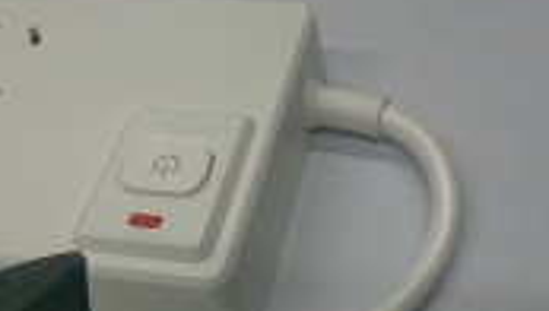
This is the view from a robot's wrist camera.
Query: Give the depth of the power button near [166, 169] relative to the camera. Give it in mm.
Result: 148mm.
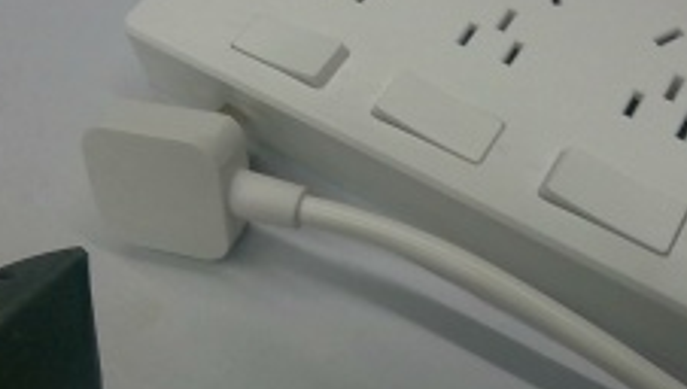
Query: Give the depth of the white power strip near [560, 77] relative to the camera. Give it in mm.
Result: 159mm.
